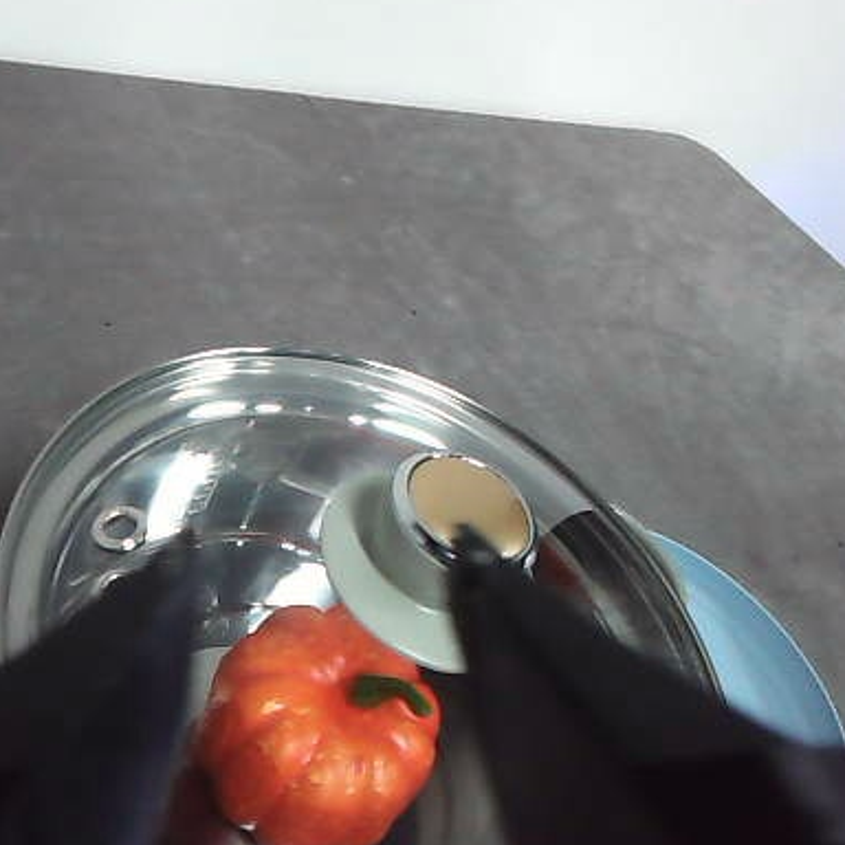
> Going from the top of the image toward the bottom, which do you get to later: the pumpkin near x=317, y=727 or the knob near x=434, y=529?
the pumpkin
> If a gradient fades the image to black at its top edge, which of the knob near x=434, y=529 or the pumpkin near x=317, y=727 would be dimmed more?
the knob
